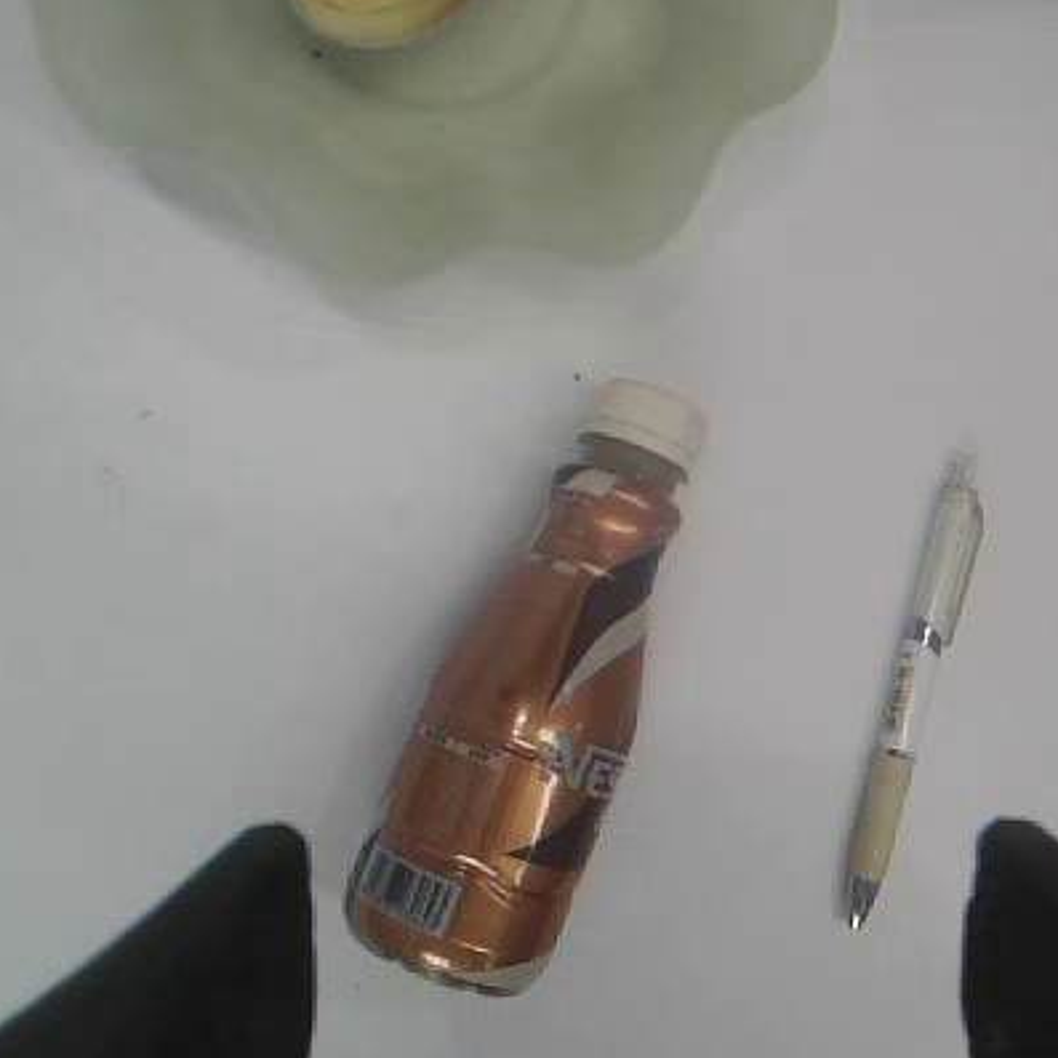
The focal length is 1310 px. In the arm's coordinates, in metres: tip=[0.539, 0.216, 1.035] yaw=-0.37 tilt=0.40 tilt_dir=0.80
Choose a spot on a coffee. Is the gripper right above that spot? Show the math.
Coffee: pixel (531, 750)
Where the gripper would land: (489, 698)
Gap right in the image ≈ 0.010 m
Gap up in the image ≈ -0.013 m
Image right, in the arm's axes = (cos(yaw), sin(yaw)) = (cos(-0.37), sin(-0.37)) = (0.932, -0.362)
Image up, in the arm's axes = (-sin(yaw), cos(yaw)) = (0.362, 0.932)
Move = gap right * image right + gap up * image up = 0.010 * (0.932, -0.362) + (-0.013) * (0.362, 0.932) = (0.005, -0.016) m
Target = tip + move = (0.539, 0.216) + (0.005, -0.016) = (0.544, 0.200) m
Length of the move = sqrt(0.005^2 + (-0.016)^2) = 0.017 m
Lined up (within 0.02 m)? 0.017 < 0.02, so yes
